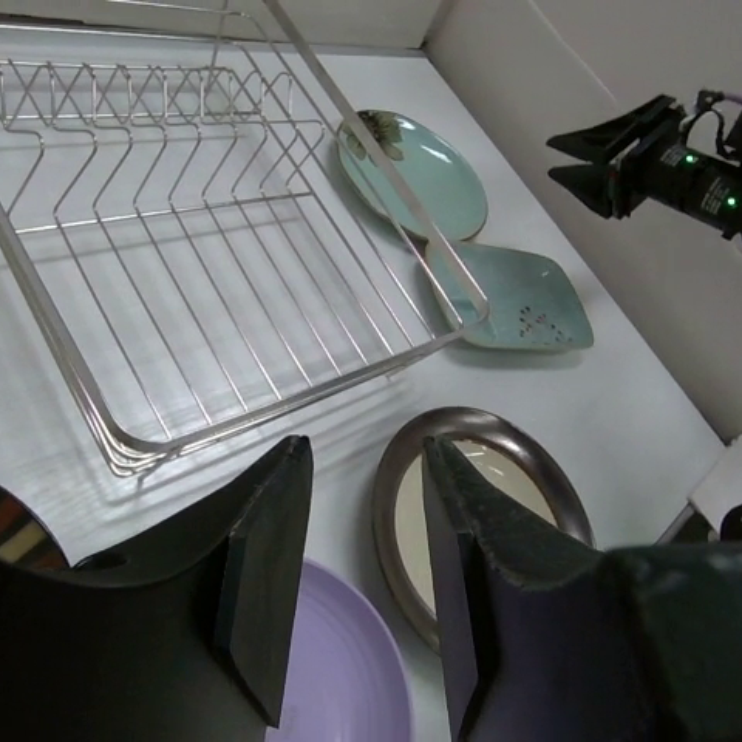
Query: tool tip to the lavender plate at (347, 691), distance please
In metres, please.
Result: 0.298
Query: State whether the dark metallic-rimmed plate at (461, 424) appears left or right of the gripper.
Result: right
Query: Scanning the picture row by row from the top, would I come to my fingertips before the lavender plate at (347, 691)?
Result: yes
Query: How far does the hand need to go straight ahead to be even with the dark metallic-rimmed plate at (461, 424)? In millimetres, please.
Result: 219
